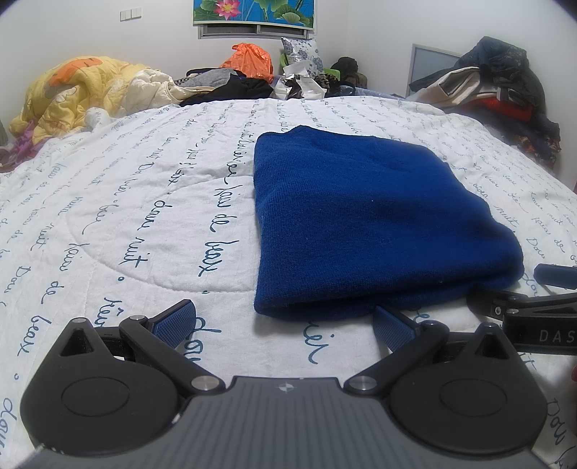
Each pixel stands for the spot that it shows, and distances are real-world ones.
Q1. Based on this photo, what's the distance between point x=474, y=104 and point x=273, y=358? Roughly is fine. Tell me briefly.
A1. Approximately 79 inches.

Q2. Point x=480, y=62 — depth? Roughly is fine. Tell me briefly.
A2. 44 inches or so.

Q3. Point x=273, y=358 — depth? Roughly is fine. Tell me briefly.
A3. Roughly 5 inches.

Q4. What is the distance between the camera and point x=210, y=207? Roughly is fine. Tell me briefly.
A4. About 9 inches.

Q5. What's the depth of point x=508, y=327 in this frame? Roughly is fine. Tell me briefly.
A5. Depth: 4 inches.

Q6. Estimate how far from the lens point x=327, y=62 is. Roughly is fine. Tell me briefly.
A6. 97 inches or so.

Q7. What's the range from the camera to point x=474, y=104? Roughly is fine. Answer in a sentence.
A7. Its depth is about 51 inches.

